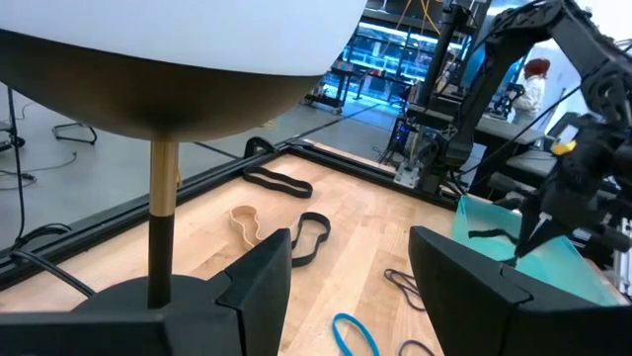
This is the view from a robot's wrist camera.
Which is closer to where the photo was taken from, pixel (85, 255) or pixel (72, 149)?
Pixel (85, 255).

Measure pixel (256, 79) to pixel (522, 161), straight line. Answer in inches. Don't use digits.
Forty-nine inches.

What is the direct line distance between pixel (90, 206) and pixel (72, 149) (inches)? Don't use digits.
Thirty-five inches.

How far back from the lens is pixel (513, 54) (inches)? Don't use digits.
Twenty-three inches.

